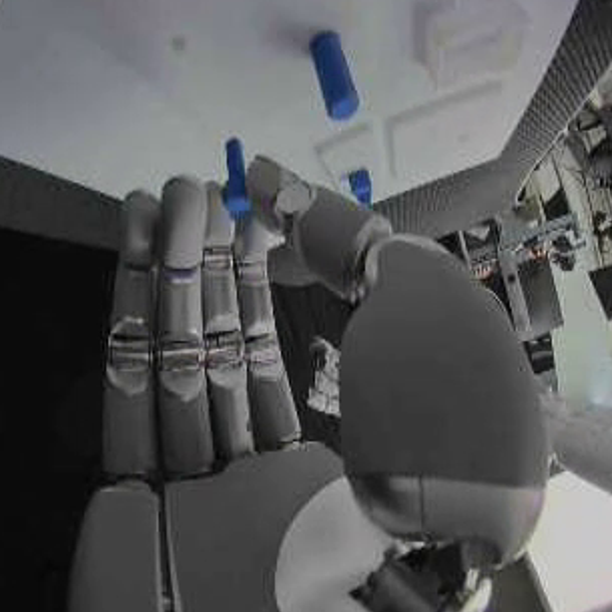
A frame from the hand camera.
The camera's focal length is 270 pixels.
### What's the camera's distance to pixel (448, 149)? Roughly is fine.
25 centimetres.

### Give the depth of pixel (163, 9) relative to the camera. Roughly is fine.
8 centimetres.

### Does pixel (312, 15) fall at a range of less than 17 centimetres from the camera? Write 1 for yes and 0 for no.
1

